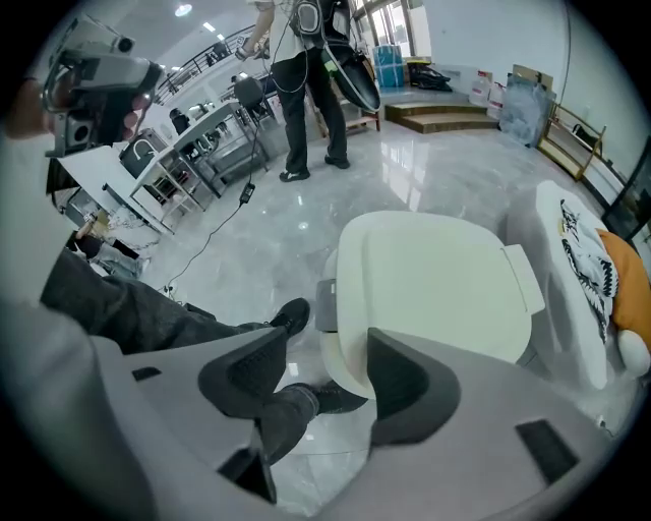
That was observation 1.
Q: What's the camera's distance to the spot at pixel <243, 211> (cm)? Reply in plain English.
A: I'd estimate 116.5 cm.
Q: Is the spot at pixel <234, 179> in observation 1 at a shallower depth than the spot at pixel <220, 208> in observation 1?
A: no
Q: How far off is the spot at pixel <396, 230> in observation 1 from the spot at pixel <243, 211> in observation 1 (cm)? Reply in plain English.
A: The distance is about 132.7 cm.
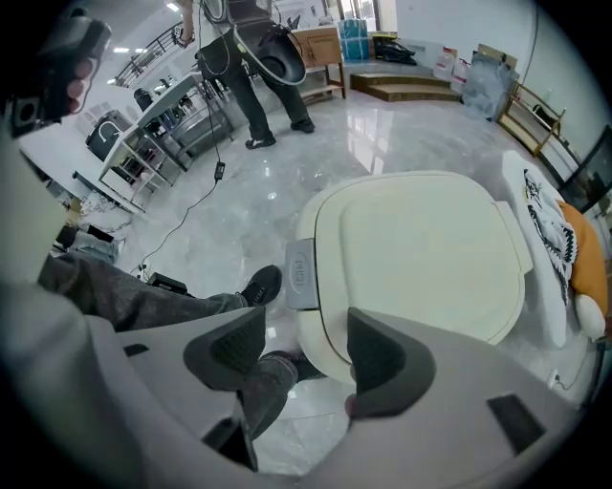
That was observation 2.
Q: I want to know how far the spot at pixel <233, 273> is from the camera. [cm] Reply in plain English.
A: It's roughly 61.8 cm from the lens.
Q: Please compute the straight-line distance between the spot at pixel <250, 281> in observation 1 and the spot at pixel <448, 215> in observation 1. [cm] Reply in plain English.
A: Around 107.3 cm, point to point.
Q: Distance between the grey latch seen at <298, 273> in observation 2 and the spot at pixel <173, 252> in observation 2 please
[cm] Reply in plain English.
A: Around 112.6 cm.
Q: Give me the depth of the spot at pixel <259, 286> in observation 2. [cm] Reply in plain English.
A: The camera is 49.7 cm from the spot at pixel <259, 286> in observation 2.
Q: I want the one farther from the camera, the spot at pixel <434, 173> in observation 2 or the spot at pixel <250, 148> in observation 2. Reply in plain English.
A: That would be the spot at pixel <250, 148> in observation 2.
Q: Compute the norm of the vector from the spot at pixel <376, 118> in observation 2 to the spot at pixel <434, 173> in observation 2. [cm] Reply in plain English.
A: ~120.4 cm
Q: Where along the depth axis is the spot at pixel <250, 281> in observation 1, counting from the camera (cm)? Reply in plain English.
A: About 76.9 cm.
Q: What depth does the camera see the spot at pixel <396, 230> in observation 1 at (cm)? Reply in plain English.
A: Roughly 13.4 cm.
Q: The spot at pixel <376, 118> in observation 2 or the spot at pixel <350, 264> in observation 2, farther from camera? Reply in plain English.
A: I think the spot at pixel <376, 118> in observation 2.
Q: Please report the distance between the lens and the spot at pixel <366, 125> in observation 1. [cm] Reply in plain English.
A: I'd estimate 145.0 cm.
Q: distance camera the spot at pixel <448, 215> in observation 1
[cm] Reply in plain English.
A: The depth is 63.7 cm.
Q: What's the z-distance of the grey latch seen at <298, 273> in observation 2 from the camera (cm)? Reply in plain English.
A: I'd say 12.7 cm.
